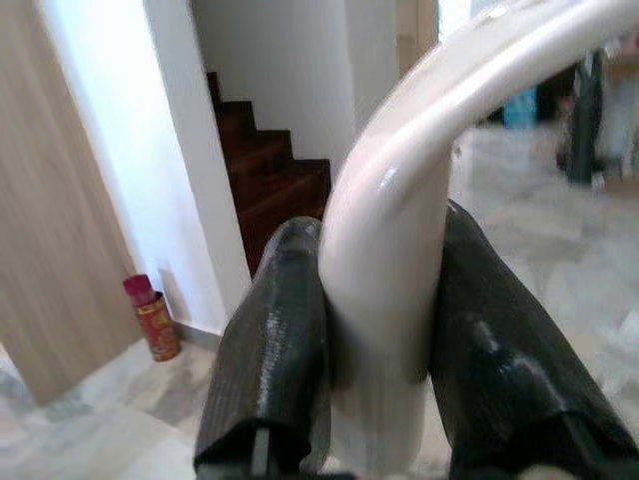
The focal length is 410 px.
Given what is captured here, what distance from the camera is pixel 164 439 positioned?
1025 mm

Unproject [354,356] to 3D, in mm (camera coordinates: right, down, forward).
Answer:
(6, 21, 70)

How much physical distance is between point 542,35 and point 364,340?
71 millimetres

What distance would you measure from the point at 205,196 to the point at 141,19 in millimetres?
438

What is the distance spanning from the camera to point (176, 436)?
1.030 m

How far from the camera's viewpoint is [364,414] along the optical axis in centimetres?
7.9

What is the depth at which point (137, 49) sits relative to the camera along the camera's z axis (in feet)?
3.177

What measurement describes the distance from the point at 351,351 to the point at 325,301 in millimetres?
11

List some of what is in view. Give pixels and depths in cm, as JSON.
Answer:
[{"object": "dustpan handle", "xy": [385, 250], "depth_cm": 5.9}]

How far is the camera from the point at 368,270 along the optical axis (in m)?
0.060

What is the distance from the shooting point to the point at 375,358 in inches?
2.74

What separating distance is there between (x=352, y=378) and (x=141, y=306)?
130.4cm

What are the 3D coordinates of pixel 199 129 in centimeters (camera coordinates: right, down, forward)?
(-31.9, -27.2, 106.0)

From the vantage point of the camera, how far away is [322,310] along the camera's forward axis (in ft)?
0.208

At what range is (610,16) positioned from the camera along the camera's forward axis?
0.083 meters
